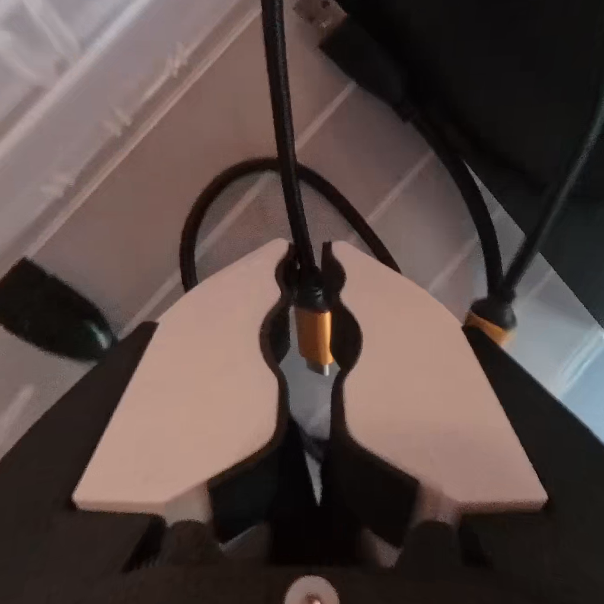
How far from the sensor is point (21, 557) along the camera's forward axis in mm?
60

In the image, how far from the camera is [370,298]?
0.337ft

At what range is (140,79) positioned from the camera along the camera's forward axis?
118 mm

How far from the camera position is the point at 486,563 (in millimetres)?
60

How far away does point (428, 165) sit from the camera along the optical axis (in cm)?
15.8

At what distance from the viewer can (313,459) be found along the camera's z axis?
16.4 cm
